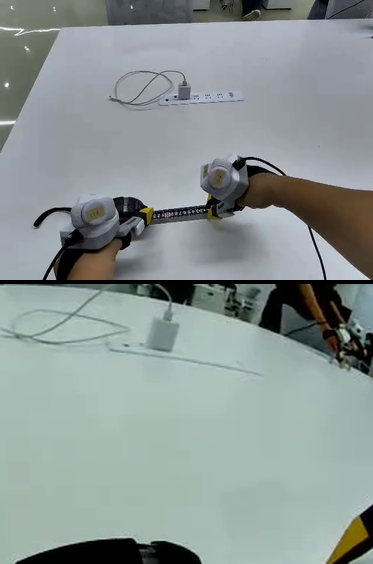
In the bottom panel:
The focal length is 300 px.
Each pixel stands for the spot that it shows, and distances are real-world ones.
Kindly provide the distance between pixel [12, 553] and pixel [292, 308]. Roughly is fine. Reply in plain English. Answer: roughly 1.57 m
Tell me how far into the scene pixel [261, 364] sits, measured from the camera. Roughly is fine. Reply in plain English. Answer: It's 0.67 m away.
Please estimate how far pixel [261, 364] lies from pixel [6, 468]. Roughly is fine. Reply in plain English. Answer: Estimated: 0.60 m.
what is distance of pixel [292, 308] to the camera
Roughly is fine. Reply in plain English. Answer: The depth is 1.41 m.
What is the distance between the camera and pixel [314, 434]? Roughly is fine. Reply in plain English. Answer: Depth: 0.44 m.
